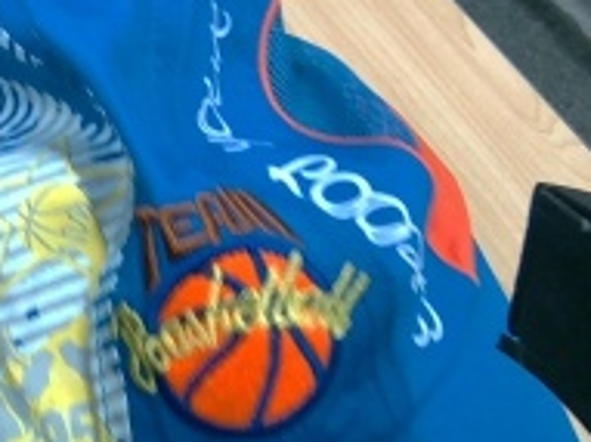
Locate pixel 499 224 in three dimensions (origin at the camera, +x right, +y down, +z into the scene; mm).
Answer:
(126, 1, 465)

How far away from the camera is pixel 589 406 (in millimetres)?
88

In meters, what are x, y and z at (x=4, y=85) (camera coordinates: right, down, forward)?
(-0.064, -0.030, 0.139)

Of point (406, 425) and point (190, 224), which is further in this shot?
point (406, 425)

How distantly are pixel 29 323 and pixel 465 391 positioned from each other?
89 millimetres

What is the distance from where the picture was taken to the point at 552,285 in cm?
9.1

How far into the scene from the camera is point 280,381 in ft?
0.382

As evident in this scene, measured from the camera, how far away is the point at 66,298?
4.85 inches

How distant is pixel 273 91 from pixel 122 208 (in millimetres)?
72

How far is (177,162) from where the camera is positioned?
0.380 feet

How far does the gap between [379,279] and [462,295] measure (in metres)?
0.040

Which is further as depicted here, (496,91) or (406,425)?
(496,91)

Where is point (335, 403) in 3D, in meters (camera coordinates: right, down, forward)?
(0.006, 0.031, 0.123)

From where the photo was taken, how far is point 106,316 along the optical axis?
117 millimetres

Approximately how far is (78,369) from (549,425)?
10.0 centimetres

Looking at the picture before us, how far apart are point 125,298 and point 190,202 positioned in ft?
0.069

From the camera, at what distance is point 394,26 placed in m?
0.521

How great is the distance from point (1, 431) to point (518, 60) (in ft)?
4.610

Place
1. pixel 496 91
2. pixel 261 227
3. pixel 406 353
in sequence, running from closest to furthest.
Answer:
pixel 261 227 < pixel 406 353 < pixel 496 91

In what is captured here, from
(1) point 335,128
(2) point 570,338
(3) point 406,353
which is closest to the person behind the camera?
(2) point 570,338

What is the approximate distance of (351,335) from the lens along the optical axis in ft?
0.403

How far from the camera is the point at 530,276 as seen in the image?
94 mm

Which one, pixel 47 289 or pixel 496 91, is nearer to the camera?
pixel 47 289
